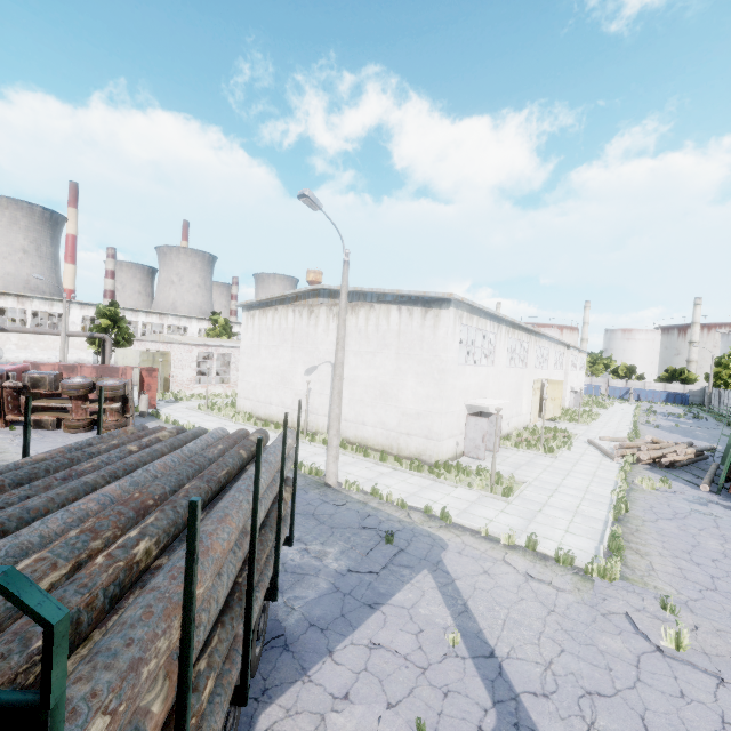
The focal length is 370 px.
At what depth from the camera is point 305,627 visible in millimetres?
6746

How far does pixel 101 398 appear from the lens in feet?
20.1

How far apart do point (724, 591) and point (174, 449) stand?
1277 cm

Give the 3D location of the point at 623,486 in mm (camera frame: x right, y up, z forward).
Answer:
(10901, -5100, 15469)

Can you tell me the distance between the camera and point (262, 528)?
4797 mm

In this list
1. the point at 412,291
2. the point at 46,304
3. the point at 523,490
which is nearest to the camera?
the point at 523,490

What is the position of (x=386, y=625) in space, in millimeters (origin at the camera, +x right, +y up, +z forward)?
(402, -4940, 6949)

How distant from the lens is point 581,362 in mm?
55125

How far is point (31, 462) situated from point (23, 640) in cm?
350

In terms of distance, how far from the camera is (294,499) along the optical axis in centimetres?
633

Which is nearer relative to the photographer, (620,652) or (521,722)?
(521,722)

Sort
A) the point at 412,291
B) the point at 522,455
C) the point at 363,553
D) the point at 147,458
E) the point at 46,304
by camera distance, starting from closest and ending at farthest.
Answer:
1. the point at 147,458
2. the point at 363,553
3. the point at 412,291
4. the point at 522,455
5. the point at 46,304

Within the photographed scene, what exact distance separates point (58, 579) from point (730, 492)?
2270 centimetres

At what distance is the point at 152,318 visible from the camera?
62.5 m

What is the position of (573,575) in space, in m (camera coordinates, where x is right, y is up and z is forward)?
(5.19, -5.22, 9.10)

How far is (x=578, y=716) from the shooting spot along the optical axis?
212 inches

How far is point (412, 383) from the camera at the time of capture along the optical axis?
18.1 meters

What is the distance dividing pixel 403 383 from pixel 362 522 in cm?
860

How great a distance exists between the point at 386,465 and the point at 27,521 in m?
14.7

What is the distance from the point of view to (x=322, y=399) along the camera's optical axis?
21.8m

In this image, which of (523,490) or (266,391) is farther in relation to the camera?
(266,391)

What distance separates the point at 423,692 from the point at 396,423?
43.4 feet

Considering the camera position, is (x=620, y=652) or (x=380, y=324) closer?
(x=620, y=652)
